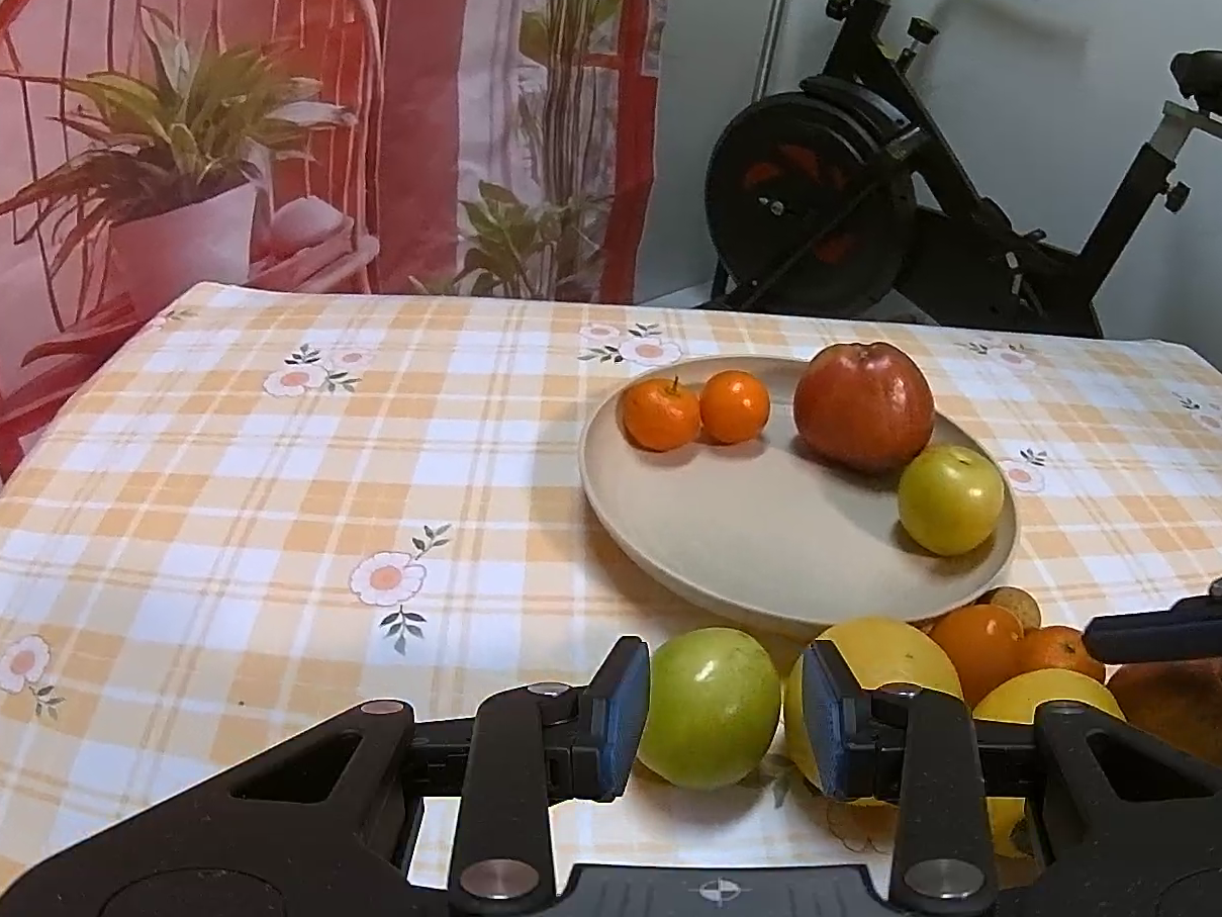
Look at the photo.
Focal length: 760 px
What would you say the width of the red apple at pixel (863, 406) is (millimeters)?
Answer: I'd put it at 67mm.
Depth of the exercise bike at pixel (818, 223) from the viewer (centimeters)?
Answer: About 139cm from the camera.
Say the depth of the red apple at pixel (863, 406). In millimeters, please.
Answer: I'd estimate 341mm.
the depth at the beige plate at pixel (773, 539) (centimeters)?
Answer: 32cm, roughly.
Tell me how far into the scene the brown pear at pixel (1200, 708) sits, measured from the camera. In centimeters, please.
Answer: About 20cm.
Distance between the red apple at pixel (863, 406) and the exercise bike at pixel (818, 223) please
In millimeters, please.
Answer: It's about 1145mm.
